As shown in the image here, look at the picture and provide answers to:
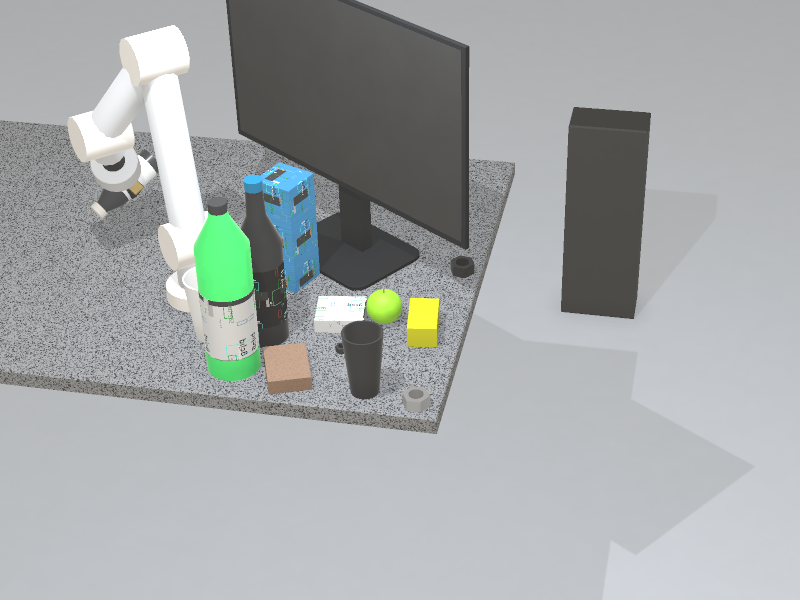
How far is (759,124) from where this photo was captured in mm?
5072

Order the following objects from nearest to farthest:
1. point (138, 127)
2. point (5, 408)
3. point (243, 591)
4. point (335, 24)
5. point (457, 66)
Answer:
point (457, 66), point (335, 24), point (243, 591), point (5, 408), point (138, 127)

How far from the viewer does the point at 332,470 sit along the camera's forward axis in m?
3.696

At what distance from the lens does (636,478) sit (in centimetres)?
364.6

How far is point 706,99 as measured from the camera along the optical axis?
205.77 inches

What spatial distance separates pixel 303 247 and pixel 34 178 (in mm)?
693

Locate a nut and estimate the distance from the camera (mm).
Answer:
(416, 399), 2422 mm

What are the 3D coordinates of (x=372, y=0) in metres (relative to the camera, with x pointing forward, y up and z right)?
(5.974, 1.156, -0.106)

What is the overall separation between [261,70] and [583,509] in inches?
53.83

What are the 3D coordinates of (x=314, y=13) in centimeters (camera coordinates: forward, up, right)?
(259.0, 47.9, -14.3)

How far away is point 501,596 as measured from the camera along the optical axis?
334.1 centimetres

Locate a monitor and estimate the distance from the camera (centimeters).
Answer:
[358, 121], 262.6 centimeters

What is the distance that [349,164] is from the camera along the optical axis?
269.7cm

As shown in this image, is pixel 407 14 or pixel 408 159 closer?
pixel 408 159

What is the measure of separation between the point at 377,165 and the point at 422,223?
0.420ft

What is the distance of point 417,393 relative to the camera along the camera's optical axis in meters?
2.448

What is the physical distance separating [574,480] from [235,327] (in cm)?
142.4

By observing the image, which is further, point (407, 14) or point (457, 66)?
point (407, 14)

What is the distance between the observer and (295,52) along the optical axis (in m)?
2.675
